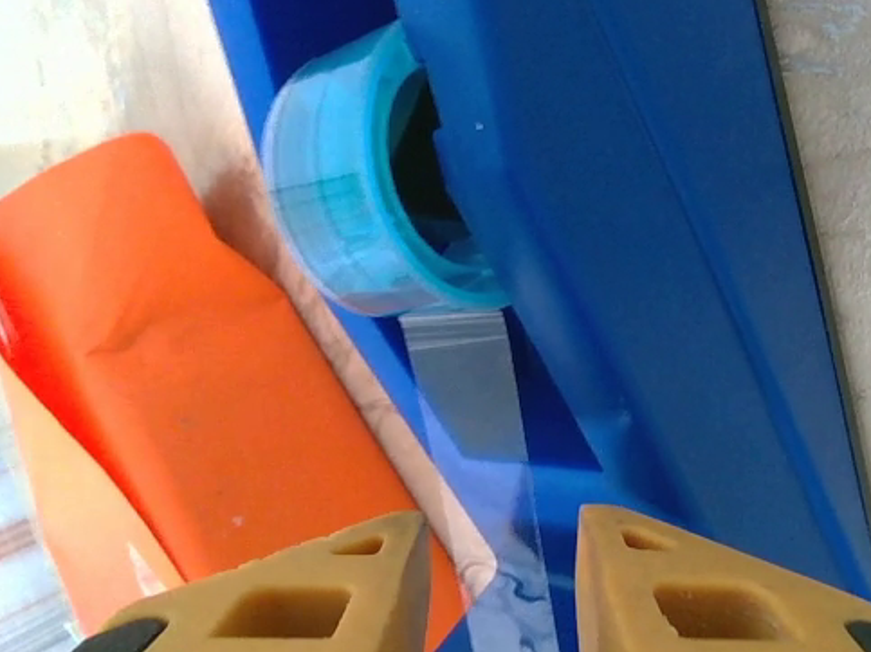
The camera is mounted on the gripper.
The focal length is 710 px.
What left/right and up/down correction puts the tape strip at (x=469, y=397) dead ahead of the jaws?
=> left 5 mm, up 18 mm
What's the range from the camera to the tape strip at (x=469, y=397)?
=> approx. 92 mm
